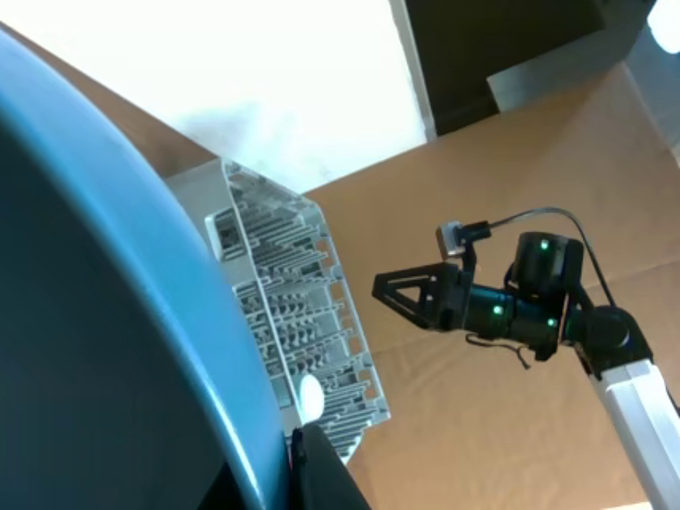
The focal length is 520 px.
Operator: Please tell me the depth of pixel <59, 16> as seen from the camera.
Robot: Pixel <59, 16> lies at roughly 50.4 centimetres from the camera.
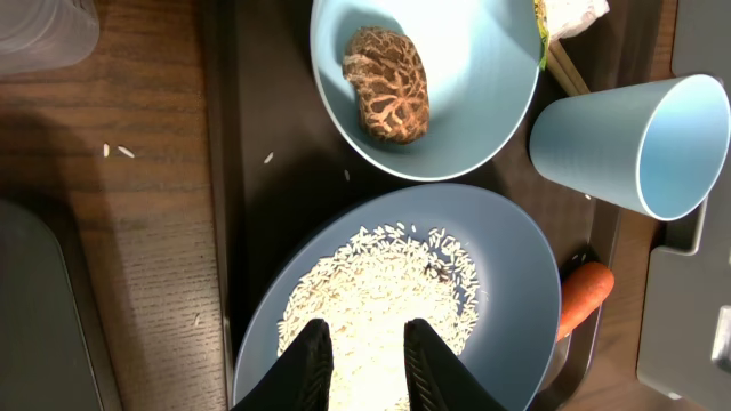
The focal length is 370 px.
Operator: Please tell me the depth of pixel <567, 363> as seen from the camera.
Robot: Pixel <567, 363> lies at roughly 33.6 centimetres from the camera.
